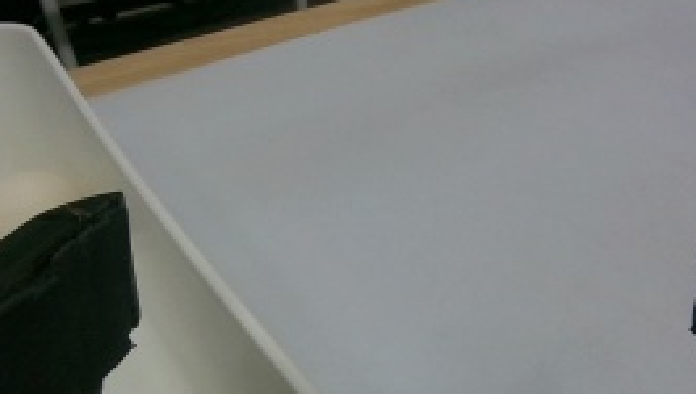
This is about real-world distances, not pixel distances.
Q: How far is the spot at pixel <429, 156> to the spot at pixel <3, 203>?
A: 21.8 cm
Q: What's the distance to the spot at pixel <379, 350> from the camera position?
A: 22.5 cm
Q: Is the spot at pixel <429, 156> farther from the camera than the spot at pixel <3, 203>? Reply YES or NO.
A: YES
